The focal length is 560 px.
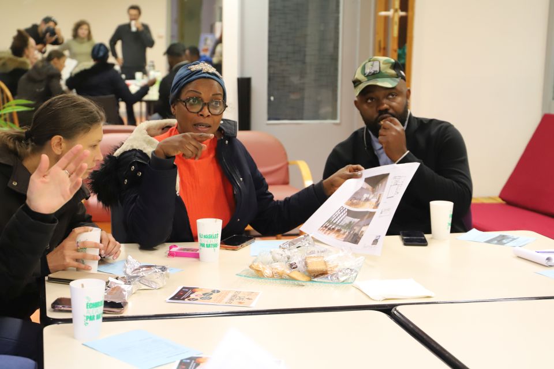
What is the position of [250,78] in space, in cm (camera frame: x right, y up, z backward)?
(-26, 104, -541)

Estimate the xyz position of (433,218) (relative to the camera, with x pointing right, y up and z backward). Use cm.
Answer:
(53, -12, -189)

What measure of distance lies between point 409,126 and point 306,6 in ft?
11.2

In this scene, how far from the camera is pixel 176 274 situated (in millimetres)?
1487

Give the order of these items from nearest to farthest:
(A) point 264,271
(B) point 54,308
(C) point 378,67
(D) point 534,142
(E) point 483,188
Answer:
(B) point 54,308 → (A) point 264,271 → (C) point 378,67 → (D) point 534,142 → (E) point 483,188

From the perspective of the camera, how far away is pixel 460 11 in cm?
470

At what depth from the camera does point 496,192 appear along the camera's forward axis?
16.3 feet

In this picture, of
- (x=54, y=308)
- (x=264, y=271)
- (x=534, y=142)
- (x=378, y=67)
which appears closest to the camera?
(x=54, y=308)

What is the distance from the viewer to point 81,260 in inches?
59.5

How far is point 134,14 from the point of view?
5.17 meters

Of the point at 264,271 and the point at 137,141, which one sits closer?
the point at 264,271

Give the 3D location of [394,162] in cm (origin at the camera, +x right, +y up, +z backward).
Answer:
(47, 9, -222)

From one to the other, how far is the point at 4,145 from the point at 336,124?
14.1 ft

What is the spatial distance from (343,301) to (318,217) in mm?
592

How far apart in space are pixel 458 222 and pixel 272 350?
146 cm

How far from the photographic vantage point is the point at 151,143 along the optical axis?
6.29ft

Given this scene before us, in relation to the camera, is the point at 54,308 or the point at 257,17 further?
the point at 257,17

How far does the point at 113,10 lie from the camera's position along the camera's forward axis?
16.9ft

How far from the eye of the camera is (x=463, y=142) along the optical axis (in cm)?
233

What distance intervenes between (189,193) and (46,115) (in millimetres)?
586

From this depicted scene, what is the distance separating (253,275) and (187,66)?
0.94 m

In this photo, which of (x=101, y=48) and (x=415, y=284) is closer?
(x=415, y=284)

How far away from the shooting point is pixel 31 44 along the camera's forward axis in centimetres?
503
